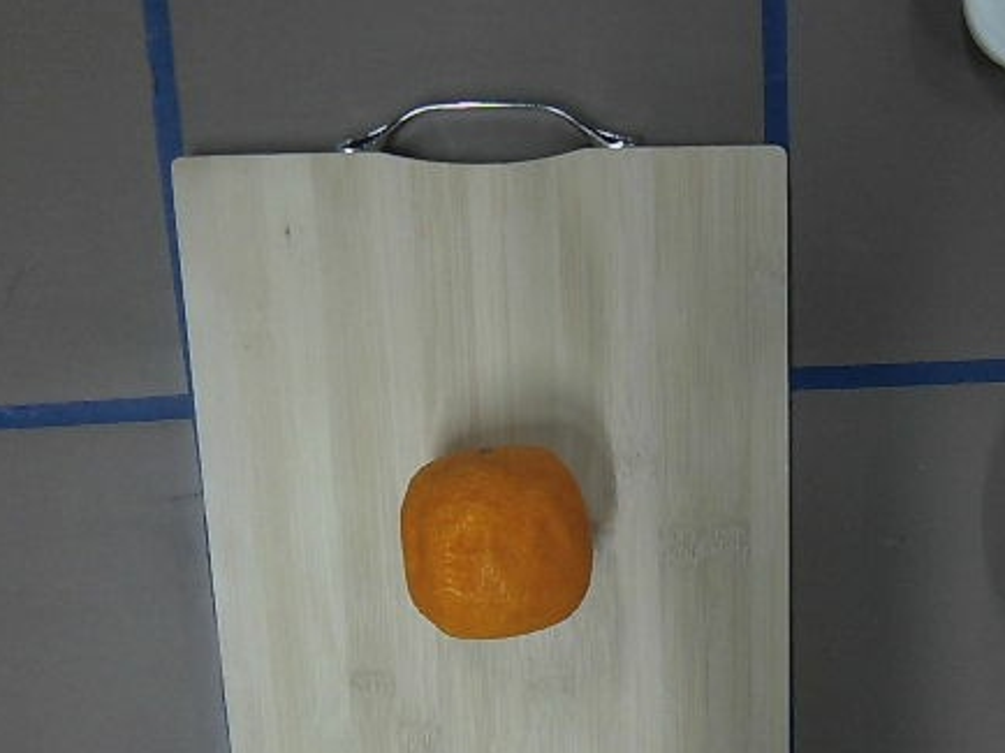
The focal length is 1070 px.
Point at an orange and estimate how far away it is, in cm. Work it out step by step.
Pixel: (499, 543)
Opposite edges: (404, 553), (593, 532)
Size in pixels = sqrt((593 - 404)^2 + (553 - 532)^2) = 190 px
Real size: about 6.9 cm
Depth = focal length * real size / size in pixels = 1070 * 6.9 / 190 = 38.9 cm
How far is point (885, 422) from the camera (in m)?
0.459
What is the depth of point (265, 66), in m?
0.422
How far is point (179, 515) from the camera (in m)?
0.454
